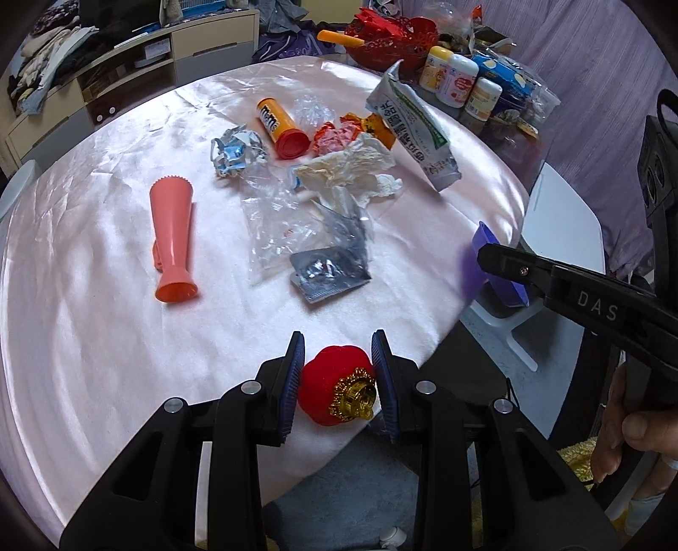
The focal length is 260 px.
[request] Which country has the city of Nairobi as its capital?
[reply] Nairobi is the capital of Kenya.
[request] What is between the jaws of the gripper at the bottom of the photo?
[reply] A soft-looking red, rounded object with shiny gold trim is between the jaws.
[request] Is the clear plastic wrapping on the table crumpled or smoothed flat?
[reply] The clear plastic wrapping is crumpled.
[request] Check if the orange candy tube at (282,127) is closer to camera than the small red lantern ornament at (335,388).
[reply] No
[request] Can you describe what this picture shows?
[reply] A black gripper is at a round table with a shiny pale pink cover, where crumpled wrappers, an orange tube and a coral-coloured flared object lie, while a hand and another black device appear at the right.
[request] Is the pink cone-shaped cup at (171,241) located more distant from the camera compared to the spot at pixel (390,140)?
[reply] No
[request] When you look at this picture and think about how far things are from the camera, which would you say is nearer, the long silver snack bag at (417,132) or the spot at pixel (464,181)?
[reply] Going with the long silver snack bag at (417,132).
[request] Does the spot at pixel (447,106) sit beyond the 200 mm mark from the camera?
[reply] Yes
